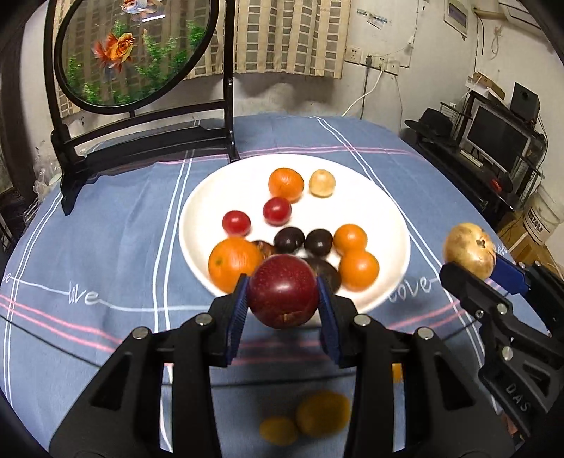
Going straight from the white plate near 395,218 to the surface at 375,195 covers 47 mm.
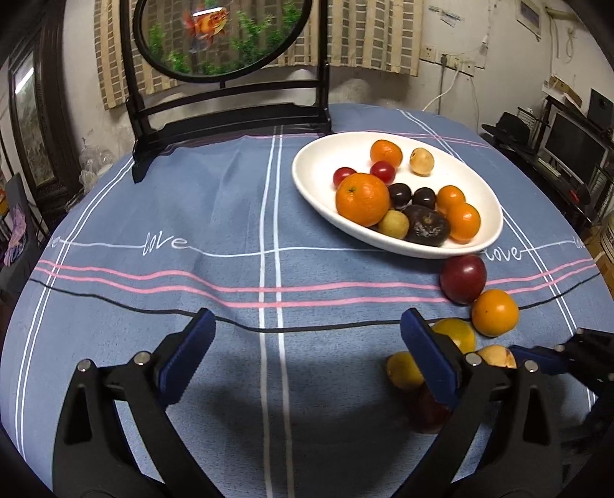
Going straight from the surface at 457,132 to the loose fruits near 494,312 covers 469 mm.
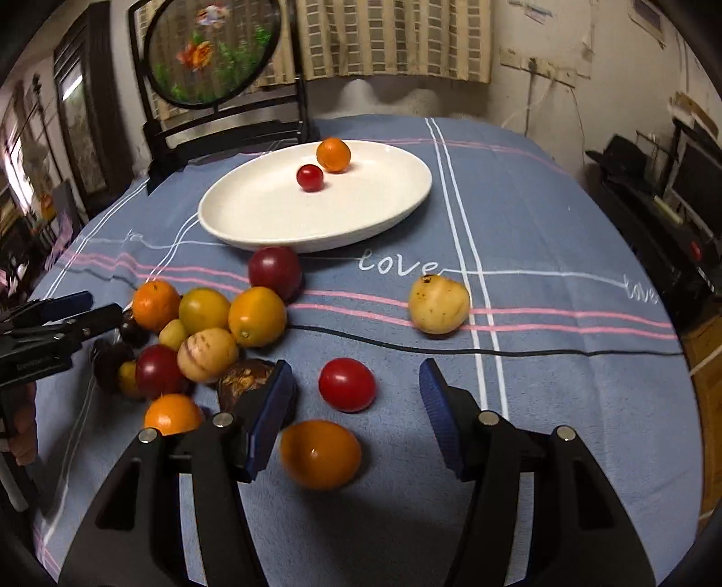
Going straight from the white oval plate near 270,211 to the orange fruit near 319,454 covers 253 mm.
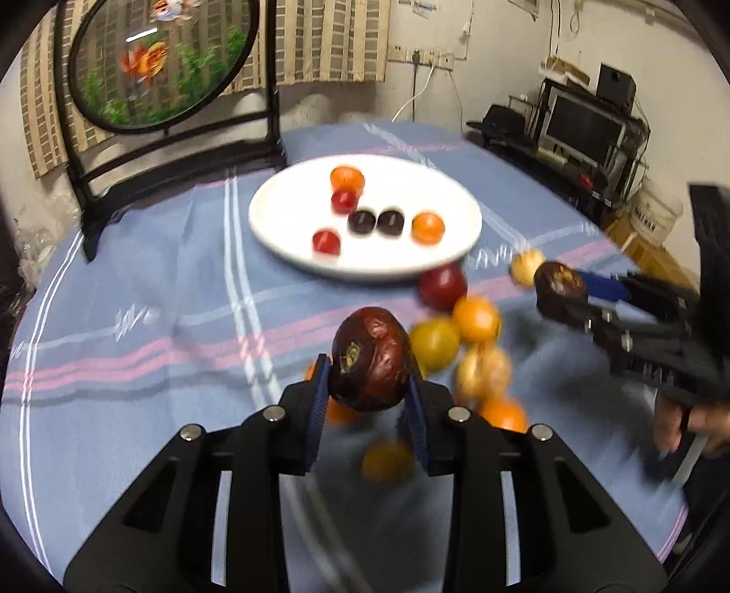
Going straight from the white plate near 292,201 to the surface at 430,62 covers 1105 mm.
